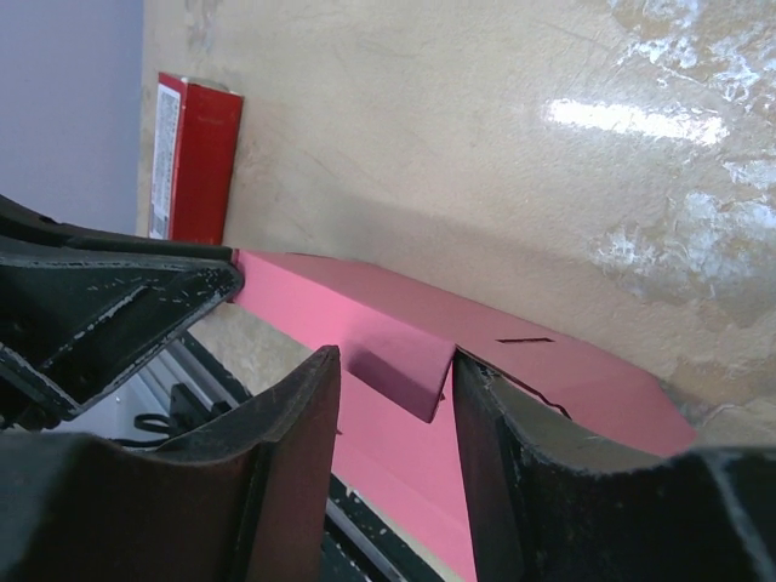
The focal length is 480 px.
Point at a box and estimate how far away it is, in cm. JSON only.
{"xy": [198, 112], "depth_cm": 32.8}
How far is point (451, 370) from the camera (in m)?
0.13
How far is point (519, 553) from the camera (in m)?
0.07
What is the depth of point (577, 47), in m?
0.17
